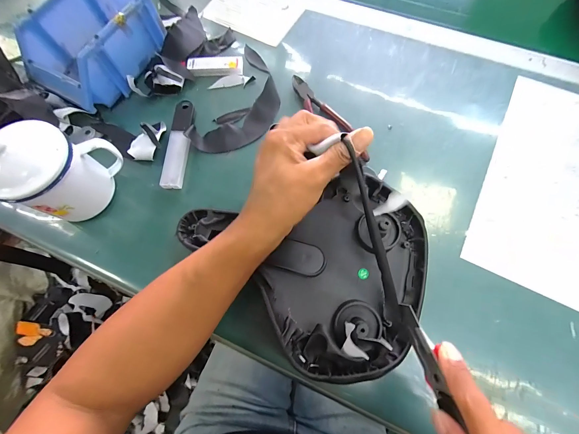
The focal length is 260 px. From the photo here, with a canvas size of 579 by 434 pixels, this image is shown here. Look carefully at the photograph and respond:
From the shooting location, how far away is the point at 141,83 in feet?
1.28

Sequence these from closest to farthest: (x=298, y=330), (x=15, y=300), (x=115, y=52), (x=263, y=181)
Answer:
(x=263, y=181), (x=298, y=330), (x=115, y=52), (x=15, y=300)

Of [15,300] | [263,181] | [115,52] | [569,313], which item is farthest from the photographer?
[15,300]

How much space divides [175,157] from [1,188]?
163mm

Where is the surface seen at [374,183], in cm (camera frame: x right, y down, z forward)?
(8.2, -3.2, 25.1)

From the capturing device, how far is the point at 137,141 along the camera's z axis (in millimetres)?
348

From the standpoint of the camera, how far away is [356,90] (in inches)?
14.77

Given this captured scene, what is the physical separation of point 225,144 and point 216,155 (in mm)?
20

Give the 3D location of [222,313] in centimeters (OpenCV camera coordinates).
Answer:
(-5.8, 8.4, 22.8)

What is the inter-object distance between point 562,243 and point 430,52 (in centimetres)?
31.4

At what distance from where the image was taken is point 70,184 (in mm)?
267

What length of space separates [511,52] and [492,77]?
0.250 feet

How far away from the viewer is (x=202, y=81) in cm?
39.3

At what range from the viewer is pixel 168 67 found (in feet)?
1.25

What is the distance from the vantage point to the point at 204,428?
0.36 metres

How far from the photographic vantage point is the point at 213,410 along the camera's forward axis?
380mm

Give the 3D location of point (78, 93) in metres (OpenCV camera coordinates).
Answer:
(-0.272, -0.160, 0.339)

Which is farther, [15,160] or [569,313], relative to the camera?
[569,313]

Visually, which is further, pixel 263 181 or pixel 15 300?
pixel 15 300

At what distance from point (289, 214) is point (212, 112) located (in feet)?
0.85

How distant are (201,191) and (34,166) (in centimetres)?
15.7

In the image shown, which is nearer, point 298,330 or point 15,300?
point 298,330

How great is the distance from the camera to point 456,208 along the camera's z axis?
31.6cm
